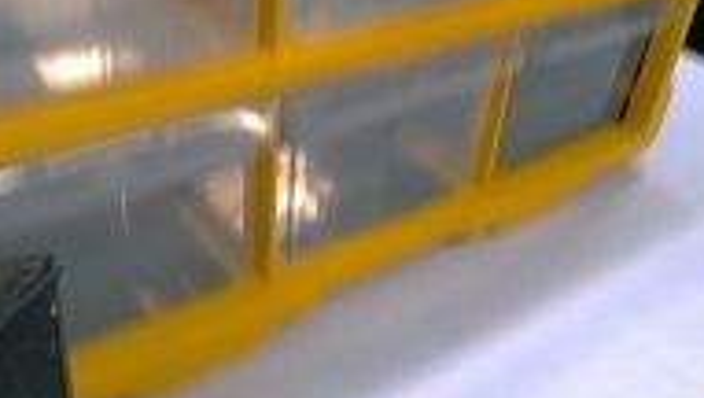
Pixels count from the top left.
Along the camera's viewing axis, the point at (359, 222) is 34cm out.
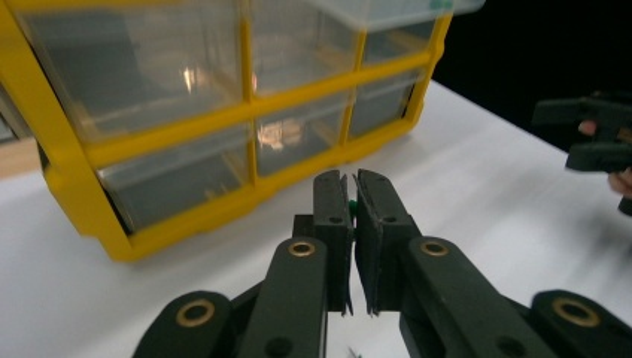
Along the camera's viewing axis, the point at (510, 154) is 45cm out.
